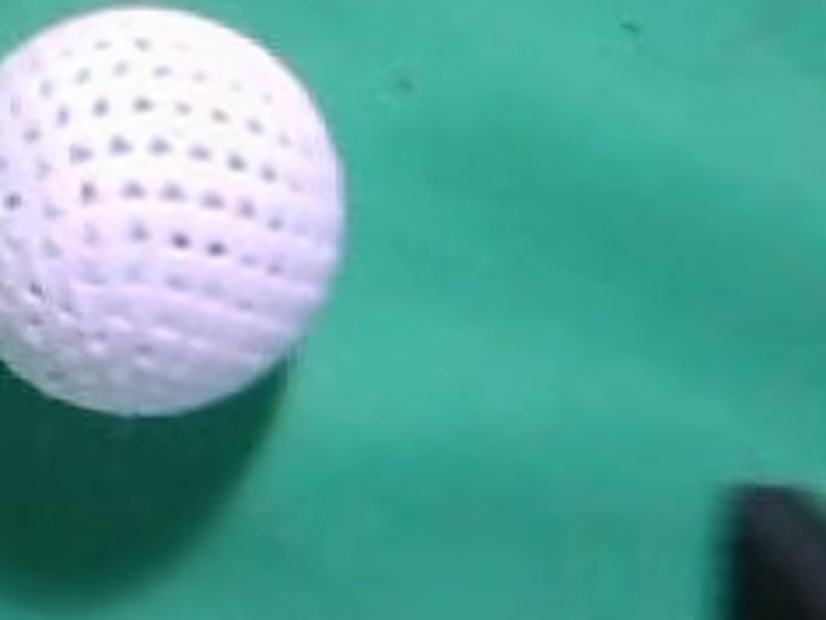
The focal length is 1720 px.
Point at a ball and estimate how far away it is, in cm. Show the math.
Position in the image: (141, 215)
Edge pixels: (143, 8), (143, 415)
Apparent size = 415 - 8 = 407 px
Actual size: about 3.9 cm
Depth = focal length * actual size / apparent size = 1720 * 3.9 / 407 = 16.5 cm
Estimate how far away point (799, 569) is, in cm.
10.4
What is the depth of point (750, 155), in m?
0.194
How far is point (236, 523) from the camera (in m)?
0.194
